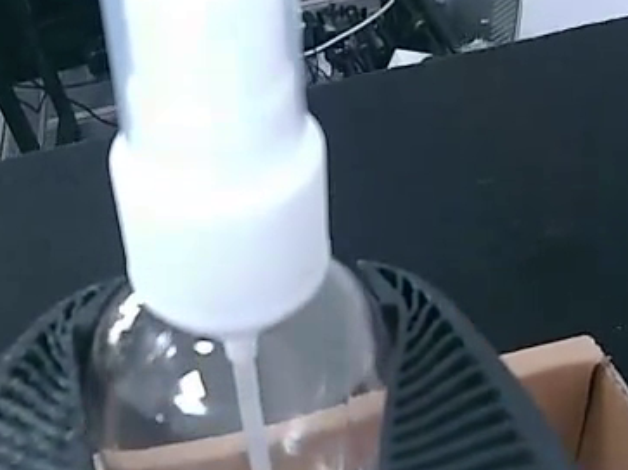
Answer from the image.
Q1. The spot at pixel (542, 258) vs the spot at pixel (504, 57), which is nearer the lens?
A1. the spot at pixel (542, 258)

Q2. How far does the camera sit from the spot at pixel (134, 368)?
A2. 10.6 centimeters

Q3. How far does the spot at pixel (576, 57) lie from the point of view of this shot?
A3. 28.4 centimeters

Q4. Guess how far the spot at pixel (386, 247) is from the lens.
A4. 23.8 centimeters

